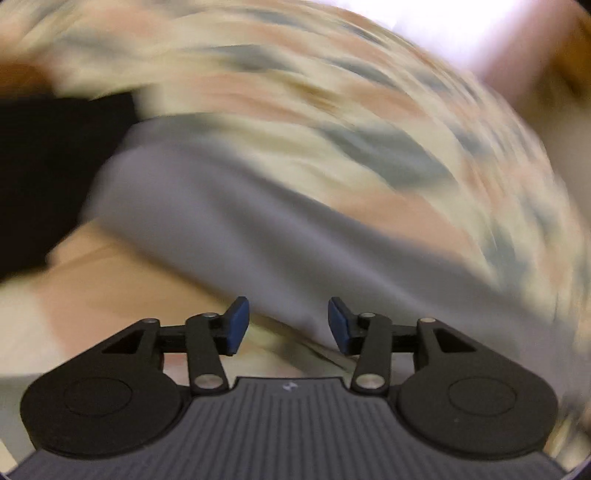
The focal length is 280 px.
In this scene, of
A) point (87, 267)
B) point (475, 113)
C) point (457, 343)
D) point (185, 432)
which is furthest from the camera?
point (475, 113)

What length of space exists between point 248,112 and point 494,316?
1.248 feet

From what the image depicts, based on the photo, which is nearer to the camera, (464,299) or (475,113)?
(464,299)

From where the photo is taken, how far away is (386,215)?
286 mm

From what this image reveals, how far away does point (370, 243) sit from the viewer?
24.8 centimetres

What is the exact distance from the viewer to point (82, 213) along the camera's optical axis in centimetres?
17.1

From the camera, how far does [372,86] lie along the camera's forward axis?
437mm

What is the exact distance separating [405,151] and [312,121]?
13.8 centimetres

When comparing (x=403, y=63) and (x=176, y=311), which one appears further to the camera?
(x=403, y=63)

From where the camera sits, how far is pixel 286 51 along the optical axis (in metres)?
0.421

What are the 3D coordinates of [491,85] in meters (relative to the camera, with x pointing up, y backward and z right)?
(1.004, -1.265, 1.343)

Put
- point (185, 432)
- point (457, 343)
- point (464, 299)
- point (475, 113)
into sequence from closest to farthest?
point (185, 432), point (457, 343), point (464, 299), point (475, 113)

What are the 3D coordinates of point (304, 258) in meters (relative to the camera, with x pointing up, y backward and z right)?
(-0.018, -0.220, 0.011)

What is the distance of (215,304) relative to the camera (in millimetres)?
186

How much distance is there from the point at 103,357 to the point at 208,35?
500mm

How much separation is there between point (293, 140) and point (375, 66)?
1.269 ft

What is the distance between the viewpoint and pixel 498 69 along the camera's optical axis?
1.150m

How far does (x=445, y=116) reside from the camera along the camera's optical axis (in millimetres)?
468

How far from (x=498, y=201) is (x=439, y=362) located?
0.491m

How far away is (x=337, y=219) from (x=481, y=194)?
0.286 meters

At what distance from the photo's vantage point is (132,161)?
0.655 ft

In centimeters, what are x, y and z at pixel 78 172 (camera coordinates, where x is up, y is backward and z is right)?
(5.3, -17.4, -17.5)

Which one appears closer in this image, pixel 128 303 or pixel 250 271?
pixel 128 303
